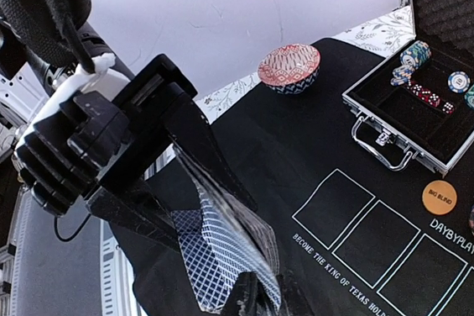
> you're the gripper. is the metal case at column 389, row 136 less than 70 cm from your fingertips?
Yes
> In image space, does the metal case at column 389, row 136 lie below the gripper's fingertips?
No
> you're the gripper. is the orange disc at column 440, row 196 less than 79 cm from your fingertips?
Yes
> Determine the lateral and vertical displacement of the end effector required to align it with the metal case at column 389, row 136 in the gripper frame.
Right: 18.0 cm; down: 7.3 cm
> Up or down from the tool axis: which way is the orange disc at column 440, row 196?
Down
